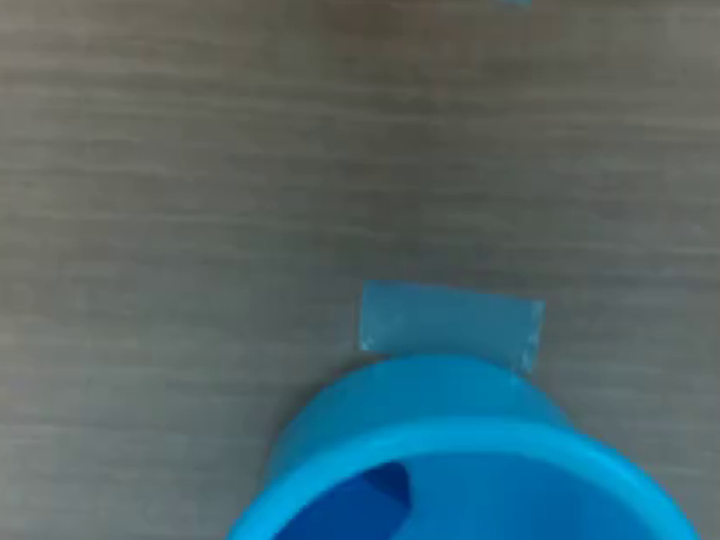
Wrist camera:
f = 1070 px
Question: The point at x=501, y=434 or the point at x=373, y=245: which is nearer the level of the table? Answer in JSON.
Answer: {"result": "point at x=373, y=245"}

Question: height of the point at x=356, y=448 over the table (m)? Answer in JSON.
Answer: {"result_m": 0.075}

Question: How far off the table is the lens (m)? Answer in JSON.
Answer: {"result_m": 0.251}

